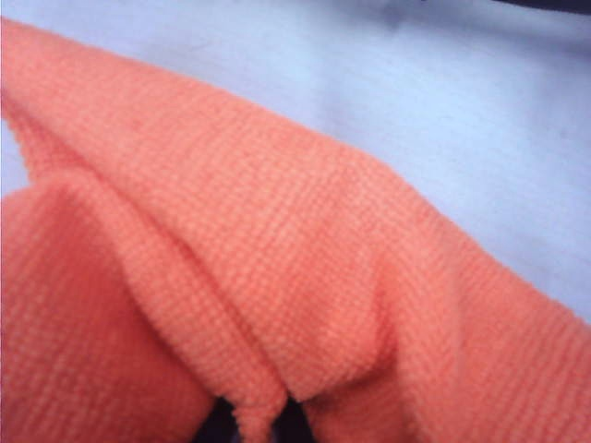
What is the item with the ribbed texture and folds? A piece of fabric
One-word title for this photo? Cloth
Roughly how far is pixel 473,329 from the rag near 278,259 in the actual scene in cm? approx. 4.1 centimetres
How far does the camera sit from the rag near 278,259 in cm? approx. 7.4 centimetres
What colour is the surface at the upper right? The surface is a pale bluish white.
